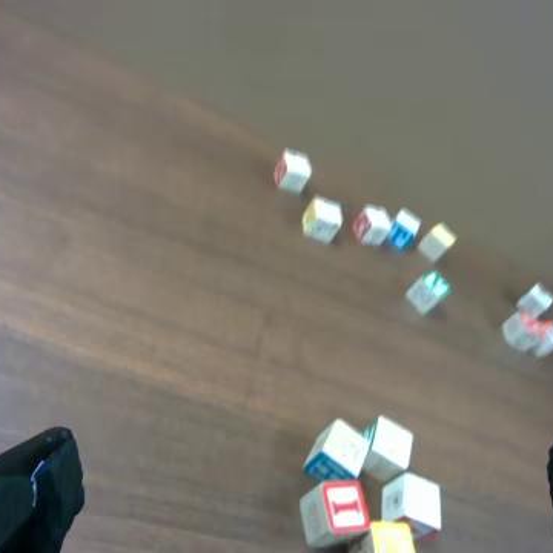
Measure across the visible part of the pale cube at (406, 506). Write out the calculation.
Physical span ~ 3.9 cm
Opposite edges: (381, 506), (440, 506)
Apparent span = 440 - 381 = 59 px
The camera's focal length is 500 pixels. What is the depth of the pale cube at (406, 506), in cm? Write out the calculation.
Depth = focal length * physical span / apparent span = 500 * 3.9 / 59 = 33.1 cm
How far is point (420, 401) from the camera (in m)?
0.437
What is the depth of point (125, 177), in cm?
44.2
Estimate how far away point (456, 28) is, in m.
0.528
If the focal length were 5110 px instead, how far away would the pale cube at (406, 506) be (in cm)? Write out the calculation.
Depth = focal length * physical span / apparent span = 5110 * 3.9 / 59 = 337.8 cm
